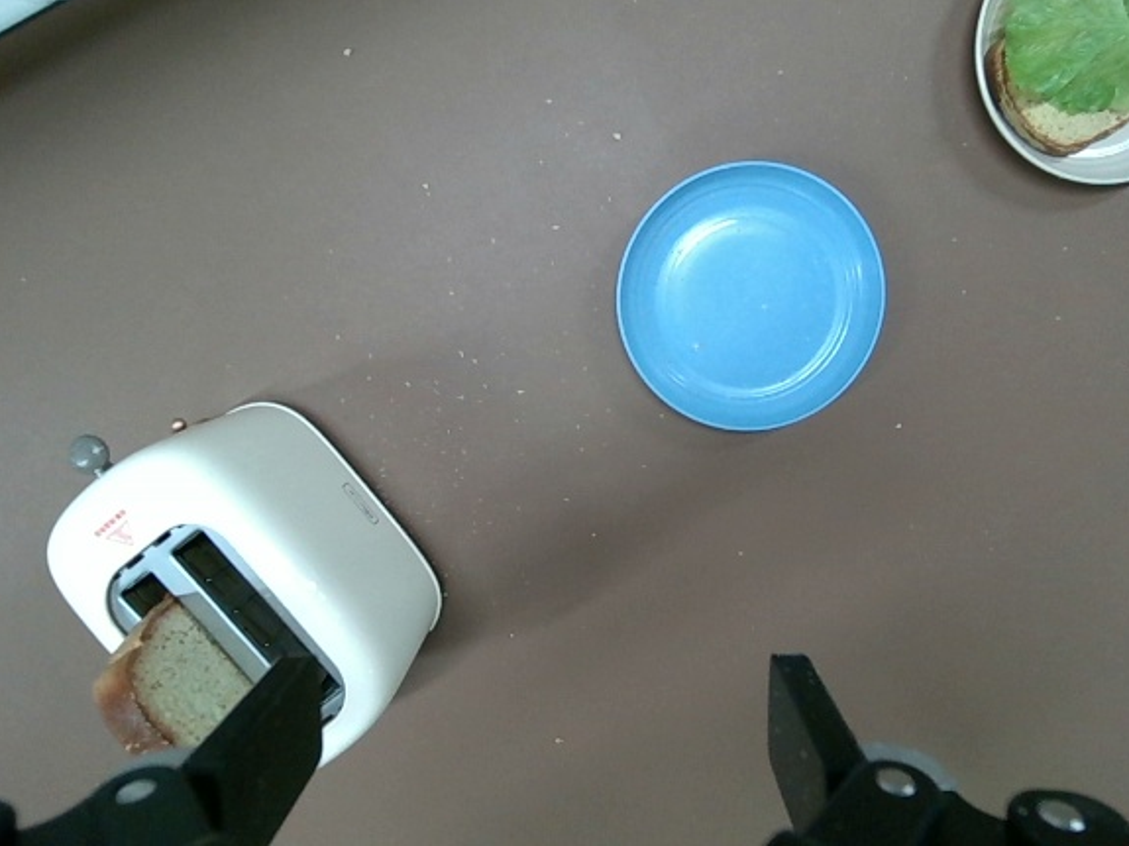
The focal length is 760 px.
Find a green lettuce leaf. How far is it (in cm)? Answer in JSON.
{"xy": [1084, 36], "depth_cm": 52.4}
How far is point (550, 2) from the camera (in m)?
0.551
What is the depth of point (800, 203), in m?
0.558
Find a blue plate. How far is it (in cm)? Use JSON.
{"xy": [752, 277], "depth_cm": 57.3}
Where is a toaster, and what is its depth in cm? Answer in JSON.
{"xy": [242, 517], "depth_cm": 44.7}
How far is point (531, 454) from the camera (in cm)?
60.1
